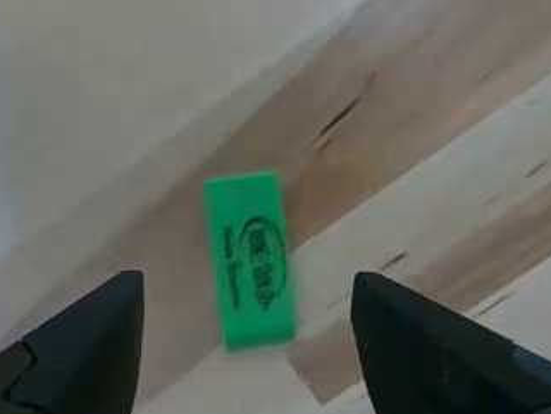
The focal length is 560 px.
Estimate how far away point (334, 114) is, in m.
0.142
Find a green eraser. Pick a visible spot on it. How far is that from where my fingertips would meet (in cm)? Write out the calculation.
Where the fingertips would meet: at (258, 301), depth ≈ 11.0 cm
Green eraser: at (243, 200), depth ≈ 14.1 cm
Ahead = object depth - fingertip depth = 14.1 - 11.0 = 3.1 cm
Right of the fingertips ≈ -0.1 cm
Down from the fingertips ≈ -2.0 cm
Total distance = √(ahead² + right² + down²) = √(3.1² + (-0.1)² + (-2.0)²) = 3.7 cm
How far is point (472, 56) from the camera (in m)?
0.140
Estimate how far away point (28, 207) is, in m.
0.144
